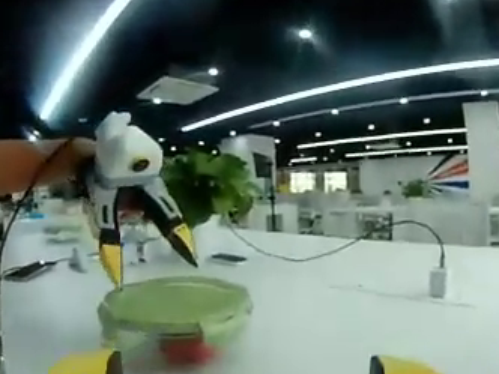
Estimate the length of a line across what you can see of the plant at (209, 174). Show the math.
Actual size: about 16.7 cm
Edge pixels: (206, 153), (216, 215)
Size in pixels = sqrt((216 - 206)^2 + (215 - 153)^2) = 63 px
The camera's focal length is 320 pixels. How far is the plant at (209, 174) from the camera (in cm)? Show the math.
Distance = focal length * actual size / size in pixels = 320 * 16.7 / 63 = 84.8 cm
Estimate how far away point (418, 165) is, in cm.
478.7
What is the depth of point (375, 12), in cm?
262.1
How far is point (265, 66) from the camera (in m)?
3.92
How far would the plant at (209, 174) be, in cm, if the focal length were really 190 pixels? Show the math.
Distance = focal length * actual size / size in pixels = 190 * 16.7 / 63 = 50.4 cm
